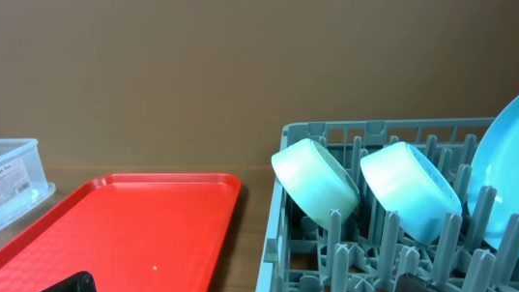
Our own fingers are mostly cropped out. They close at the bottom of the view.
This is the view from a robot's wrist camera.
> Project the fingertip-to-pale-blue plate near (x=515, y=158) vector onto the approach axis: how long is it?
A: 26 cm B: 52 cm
A
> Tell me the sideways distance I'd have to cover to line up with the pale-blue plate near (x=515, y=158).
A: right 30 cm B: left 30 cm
A
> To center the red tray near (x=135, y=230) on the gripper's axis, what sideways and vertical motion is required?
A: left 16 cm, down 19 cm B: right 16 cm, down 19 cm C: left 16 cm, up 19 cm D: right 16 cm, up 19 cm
A
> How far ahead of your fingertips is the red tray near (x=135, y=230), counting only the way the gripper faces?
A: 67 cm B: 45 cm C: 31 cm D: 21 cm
C
